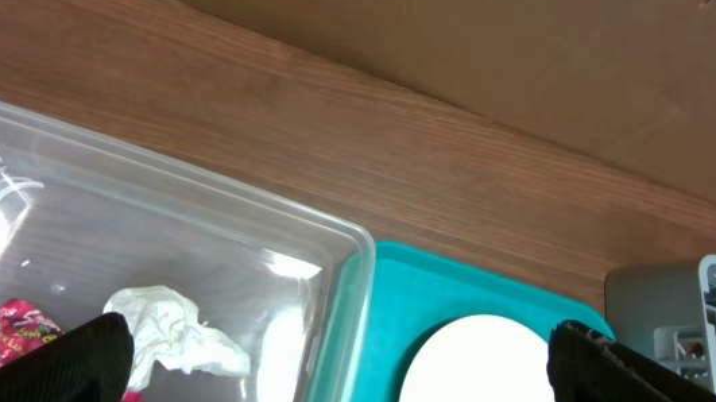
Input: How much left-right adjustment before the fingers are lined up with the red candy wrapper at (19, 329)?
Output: 0.226 metres to the left.
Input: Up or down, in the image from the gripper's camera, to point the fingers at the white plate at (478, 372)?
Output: Move down in the image.
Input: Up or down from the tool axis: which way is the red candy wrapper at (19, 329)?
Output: For pointing at the red candy wrapper at (19, 329), the required vertical shift in the tool frame is down.
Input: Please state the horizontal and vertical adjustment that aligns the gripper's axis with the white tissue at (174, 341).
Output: 0.120 metres to the left and 0.168 metres down, then it's aligned.
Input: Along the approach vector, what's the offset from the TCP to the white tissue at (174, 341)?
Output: About 0.160 metres along the axis.
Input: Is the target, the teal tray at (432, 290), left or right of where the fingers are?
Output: That's right.
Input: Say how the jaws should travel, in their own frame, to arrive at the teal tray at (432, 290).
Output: In the end effector's own frame, reaching the teal tray at (432, 290) takes a move of 0.088 metres to the right, 0.212 metres down and 0.270 metres forward.
